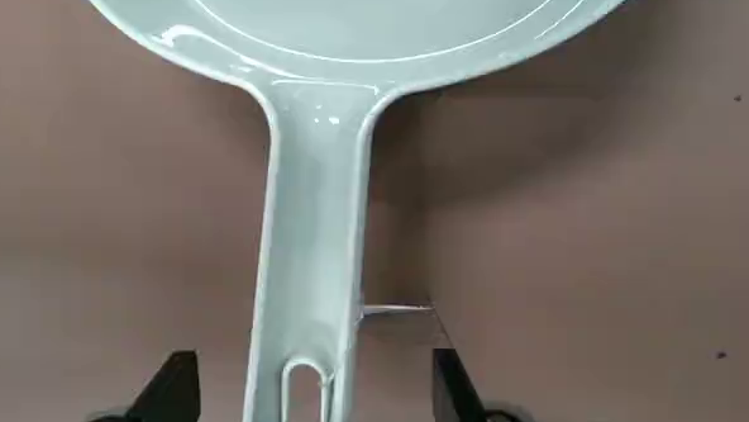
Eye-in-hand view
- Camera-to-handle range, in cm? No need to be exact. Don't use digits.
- fourteen centimetres
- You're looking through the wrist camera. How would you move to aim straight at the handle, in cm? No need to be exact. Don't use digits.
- left by zero centimetres / up by four centimetres
